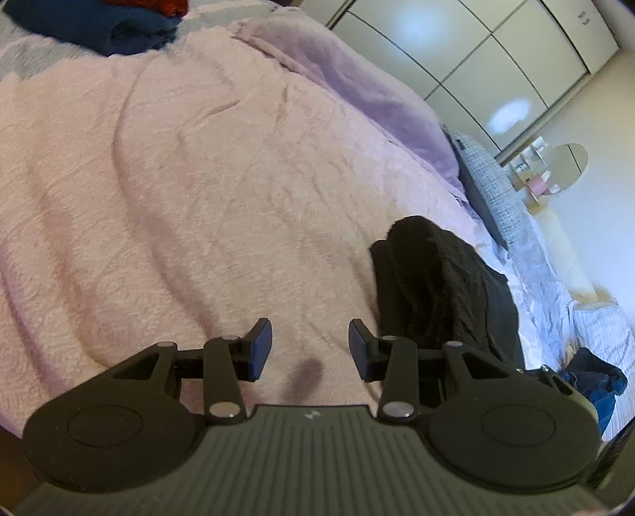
closer to camera (the spot at (195, 392) vs the spot at (308, 197)) ... spot at (195, 392)
the spot at (453, 346) depth estimate (centimetres) ... 9
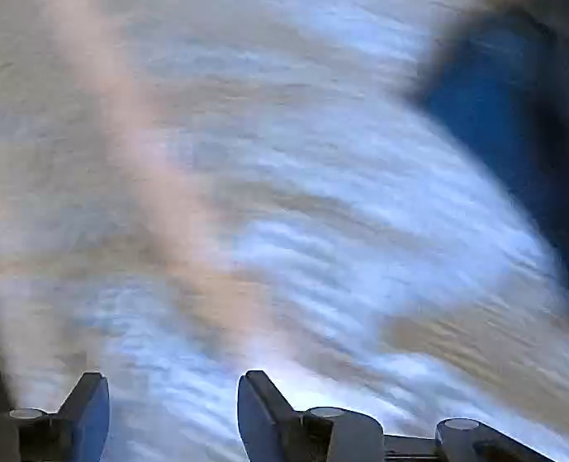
closer to camera (the spot at (280, 233) vs the spot at (382, 120)) ... spot at (280, 233)
the spot at (79, 424) depth estimate (centimetres) ... 9
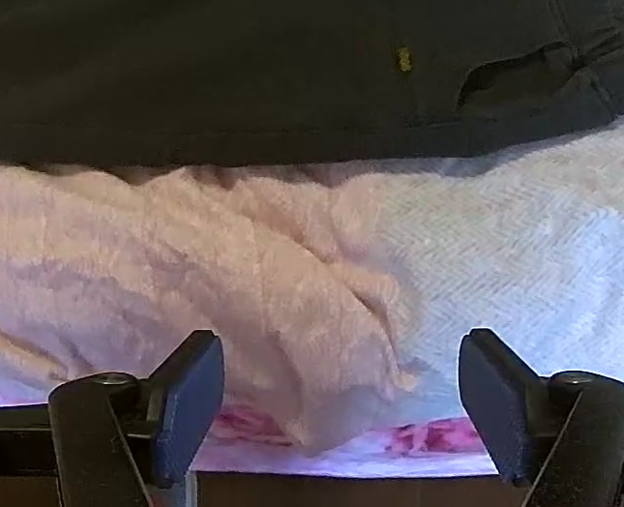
the spot at (84, 55) depth estimate (centimetres) ... 48
